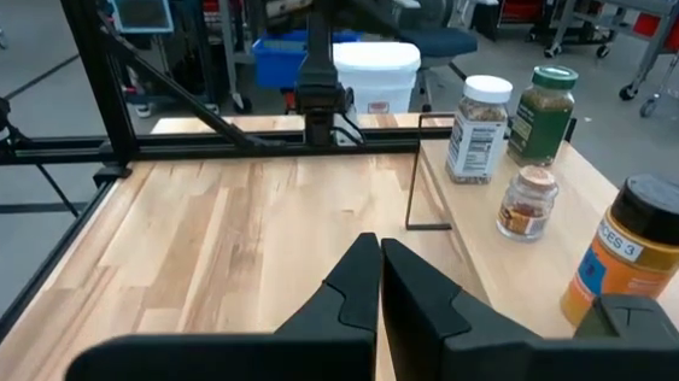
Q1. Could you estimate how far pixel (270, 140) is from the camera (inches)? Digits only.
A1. 31.1

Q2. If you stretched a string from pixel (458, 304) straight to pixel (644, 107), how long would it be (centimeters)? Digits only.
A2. 354.1

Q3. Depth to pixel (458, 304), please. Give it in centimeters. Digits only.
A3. 6.7

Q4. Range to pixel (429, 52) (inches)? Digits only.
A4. 101.1

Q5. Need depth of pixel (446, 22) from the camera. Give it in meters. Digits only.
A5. 2.872

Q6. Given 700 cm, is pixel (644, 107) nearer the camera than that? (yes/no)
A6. Yes

